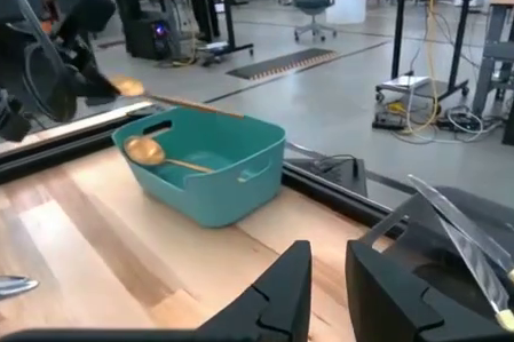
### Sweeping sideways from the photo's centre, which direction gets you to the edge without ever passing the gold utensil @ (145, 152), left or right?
right

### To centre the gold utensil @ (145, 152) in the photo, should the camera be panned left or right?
left

